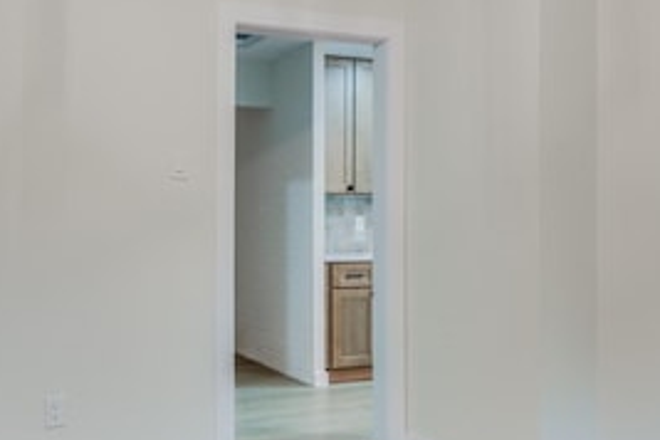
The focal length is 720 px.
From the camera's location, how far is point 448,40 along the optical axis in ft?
11.2

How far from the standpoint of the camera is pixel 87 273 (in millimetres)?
2843

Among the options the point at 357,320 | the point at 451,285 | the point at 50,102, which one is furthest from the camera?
the point at 357,320

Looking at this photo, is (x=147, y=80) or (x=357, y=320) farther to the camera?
(x=357, y=320)

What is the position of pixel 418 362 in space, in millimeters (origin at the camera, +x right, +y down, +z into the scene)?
(408, 696, 3570)

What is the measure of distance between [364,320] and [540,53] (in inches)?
112

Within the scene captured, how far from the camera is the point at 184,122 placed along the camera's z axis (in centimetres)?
307

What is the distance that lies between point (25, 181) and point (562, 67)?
7.07 ft

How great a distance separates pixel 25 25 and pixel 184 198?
37.5 inches

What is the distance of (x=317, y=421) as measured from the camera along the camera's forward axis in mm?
4149

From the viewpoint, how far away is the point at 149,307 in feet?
9.79

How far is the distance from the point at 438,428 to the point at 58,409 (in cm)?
175

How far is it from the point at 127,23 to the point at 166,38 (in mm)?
180

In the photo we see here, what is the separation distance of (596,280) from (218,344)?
1578 millimetres

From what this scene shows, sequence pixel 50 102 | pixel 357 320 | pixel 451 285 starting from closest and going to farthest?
pixel 50 102, pixel 451 285, pixel 357 320

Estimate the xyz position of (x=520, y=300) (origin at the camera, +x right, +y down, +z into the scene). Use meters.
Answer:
(0.73, 0.32, 2.98)

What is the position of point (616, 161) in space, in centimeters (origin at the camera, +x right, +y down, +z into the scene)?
(108, -22, 300)

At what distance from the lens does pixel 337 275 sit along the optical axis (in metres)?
5.23

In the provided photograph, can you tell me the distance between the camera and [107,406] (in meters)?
2.87

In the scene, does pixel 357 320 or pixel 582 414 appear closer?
pixel 582 414

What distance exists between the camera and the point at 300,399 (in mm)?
4691

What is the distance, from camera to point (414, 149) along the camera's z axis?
3609mm
